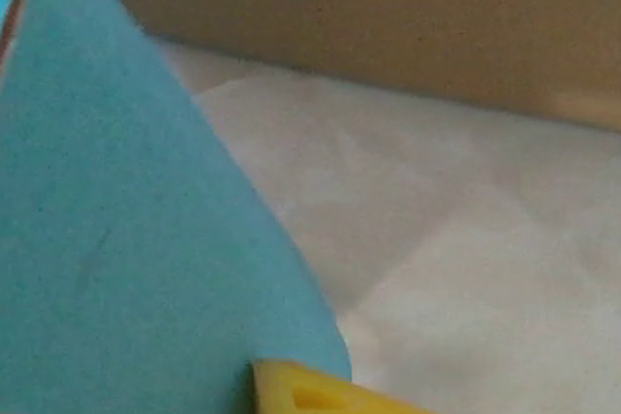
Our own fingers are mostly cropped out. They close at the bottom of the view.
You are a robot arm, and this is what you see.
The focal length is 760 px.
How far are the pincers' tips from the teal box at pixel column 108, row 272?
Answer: about 1.5 inches
